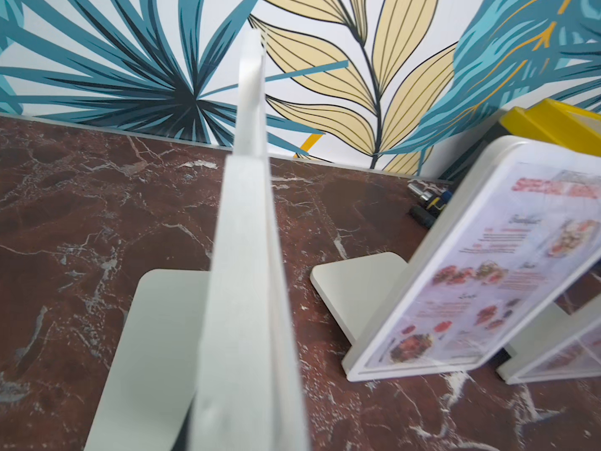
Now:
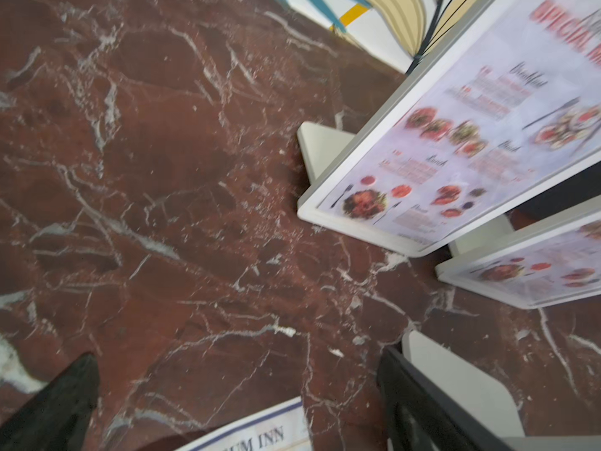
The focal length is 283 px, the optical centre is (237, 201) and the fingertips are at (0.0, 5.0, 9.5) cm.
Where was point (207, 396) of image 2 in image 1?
out of view
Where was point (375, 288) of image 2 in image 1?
[456, 432]
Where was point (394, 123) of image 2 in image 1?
[422, 286]
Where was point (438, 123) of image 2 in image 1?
[460, 272]
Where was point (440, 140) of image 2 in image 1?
[466, 281]
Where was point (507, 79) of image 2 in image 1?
[508, 228]
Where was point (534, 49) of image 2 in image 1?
[523, 205]
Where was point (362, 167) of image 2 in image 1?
[401, 323]
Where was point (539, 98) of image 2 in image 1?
[540, 229]
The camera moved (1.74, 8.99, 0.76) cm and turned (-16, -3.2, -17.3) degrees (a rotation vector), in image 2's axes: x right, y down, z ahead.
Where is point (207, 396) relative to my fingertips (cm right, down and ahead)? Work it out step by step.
Same point in image 1: out of view, so can't triangulate
Depth ≈ 20.4 cm
Right of the camera ≈ -2.2 cm
Down from the camera ≈ 13.2 cm
From the fingertips = (right, down, depth) - fingertips = (-2.2, 13.2, 20.4) - (0.0, 5.0, 9.5) = (-2.2, 8.2, 10.9) cm
Would closing now pinch that exact spot? no
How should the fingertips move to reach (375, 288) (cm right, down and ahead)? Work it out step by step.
Same point in image 1: (456, 432)
Lens distortion: small
Corrected for the turn = (456, 432) rotated by (16, 3.2, 17.3) degrees = (381, 373)
Parallax in y = 373 - 288 = 85 px
Pixels from centre = 373 - 201 = 172 px
Depth = (focal length · move down - pixels from centre · move ahead) / parallax = (283 · 8.99 - 172 · 0.76) / 85 = (2544.17 - 130.72) / 85 = 2413.45 / 85 = 28.4 cm
Right of the camera ≈ 13.8 cm
Down from the camera ≈ 8.2 cm
From the fingertips = (right, down, depth) - fingertips = (13.8, 8.2, 28.4) - (0.0, 5.0, 9.5) = (13.8, 3.2, 18.9) cm
Would closing now pinch that exact spot? no
